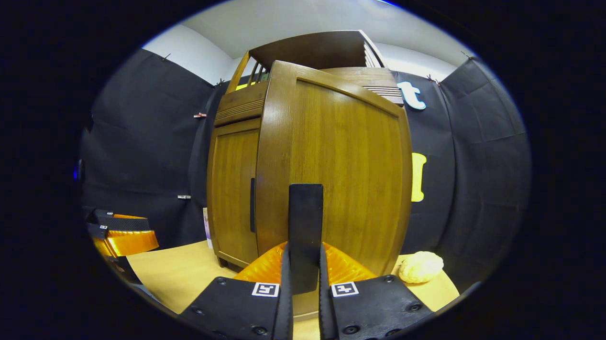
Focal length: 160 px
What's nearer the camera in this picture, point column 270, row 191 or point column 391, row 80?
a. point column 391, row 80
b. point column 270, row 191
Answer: b
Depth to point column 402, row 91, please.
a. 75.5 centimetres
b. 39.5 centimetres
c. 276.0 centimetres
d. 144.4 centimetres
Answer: a
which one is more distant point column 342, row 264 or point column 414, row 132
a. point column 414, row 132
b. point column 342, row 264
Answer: a
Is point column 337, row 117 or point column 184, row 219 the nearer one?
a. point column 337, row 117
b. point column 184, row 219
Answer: a
